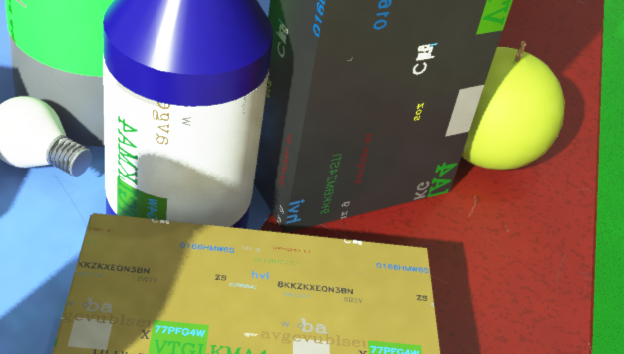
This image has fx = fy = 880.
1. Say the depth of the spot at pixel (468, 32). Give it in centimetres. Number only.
35.5
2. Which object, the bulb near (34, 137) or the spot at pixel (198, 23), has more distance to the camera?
bulb near (34, 137)
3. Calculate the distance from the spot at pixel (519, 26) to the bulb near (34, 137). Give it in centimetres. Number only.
31.5
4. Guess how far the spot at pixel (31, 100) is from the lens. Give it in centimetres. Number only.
38.3
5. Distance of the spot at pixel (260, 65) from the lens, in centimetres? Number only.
31.9
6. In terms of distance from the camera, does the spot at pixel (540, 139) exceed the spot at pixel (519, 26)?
no
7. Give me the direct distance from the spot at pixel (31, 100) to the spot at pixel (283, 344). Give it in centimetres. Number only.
16.6
